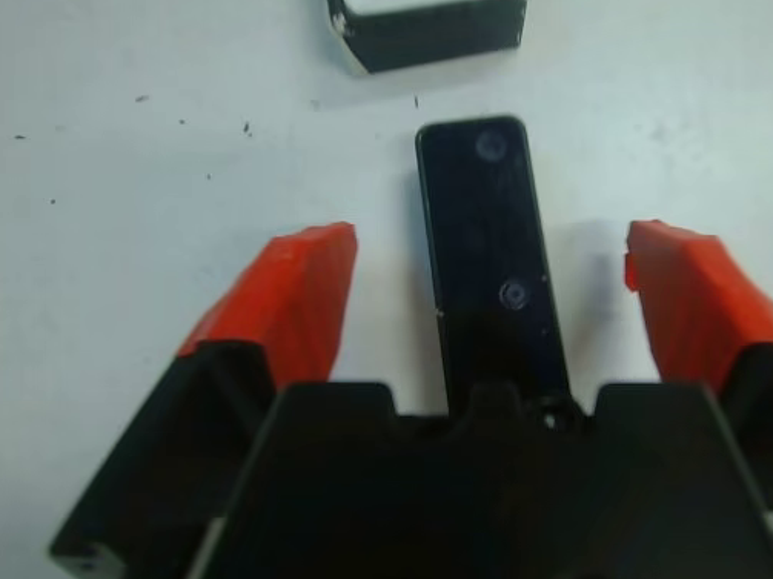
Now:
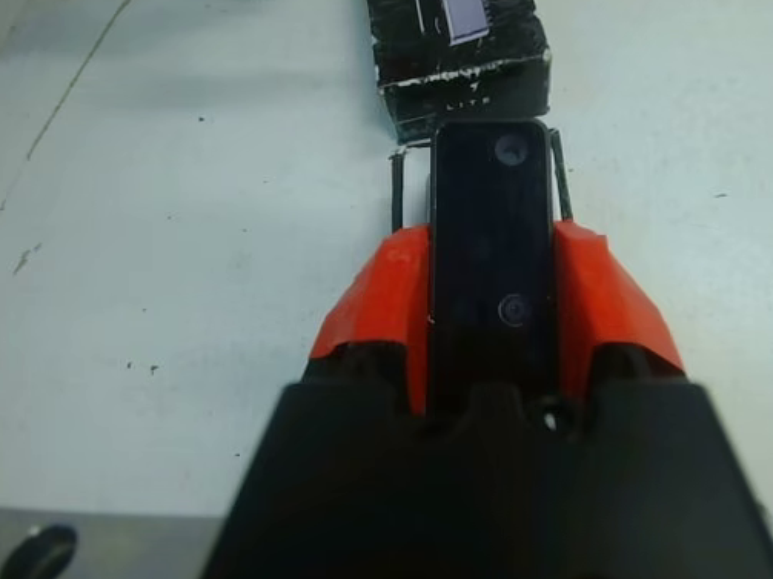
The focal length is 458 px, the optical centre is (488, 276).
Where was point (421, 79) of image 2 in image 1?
moved
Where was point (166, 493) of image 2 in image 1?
[120, 90]
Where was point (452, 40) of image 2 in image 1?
out of view
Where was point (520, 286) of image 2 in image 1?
moved
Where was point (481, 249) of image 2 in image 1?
moved
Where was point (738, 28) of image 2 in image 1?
out of view
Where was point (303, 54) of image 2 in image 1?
out of view
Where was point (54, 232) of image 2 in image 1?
out of view
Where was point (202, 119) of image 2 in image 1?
out of view
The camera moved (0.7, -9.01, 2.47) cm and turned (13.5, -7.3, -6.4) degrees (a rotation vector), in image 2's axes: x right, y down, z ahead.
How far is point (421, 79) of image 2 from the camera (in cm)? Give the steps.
Same point in image 1: it moved, so can't triangulate
Estimated depth ≈ 14.6 cm
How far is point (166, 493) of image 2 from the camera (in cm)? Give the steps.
Same point in image 1: (120, 90)
Lens distortion: small
With the camera's turn undone = (120, 90) rotated by (-13.5, 7.3, 6.4) degrees = (241, 186)
Disparity in y = 186 - 493 = -307 px
Pixels from centre = 186 - 276 = -90 px
Depth = (focal length × move down - pixels from centre × move ahead) / disparity = (458 × (-9.01) - (-90) × 2.47) / (-307) = (-4126.58 - (-222.3)) / (-307) = -3904.28 / (-307) = 12.7 cm
